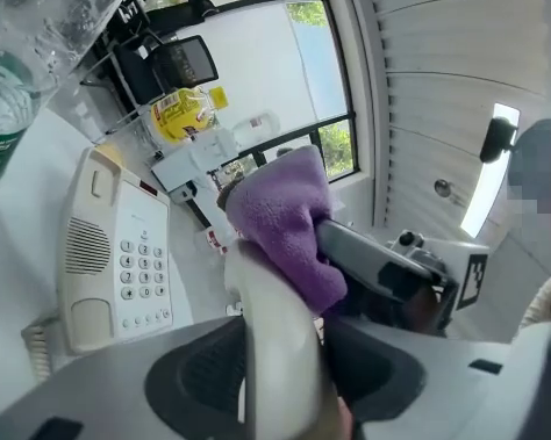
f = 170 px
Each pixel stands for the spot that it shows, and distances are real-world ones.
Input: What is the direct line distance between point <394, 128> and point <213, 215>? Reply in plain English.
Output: Point <213, 215> lies at a distance from point <394, 128> of about 278.7 cm.
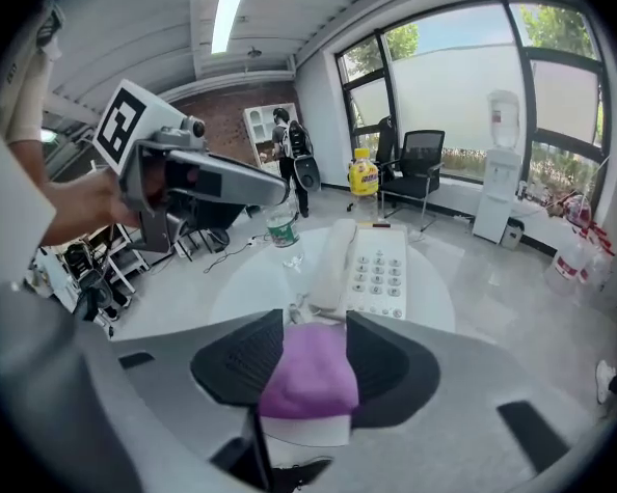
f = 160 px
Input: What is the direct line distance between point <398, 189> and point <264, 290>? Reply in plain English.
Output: Point <264, 290> lies at a distance from point <398, 189> of about 153.5 cm.
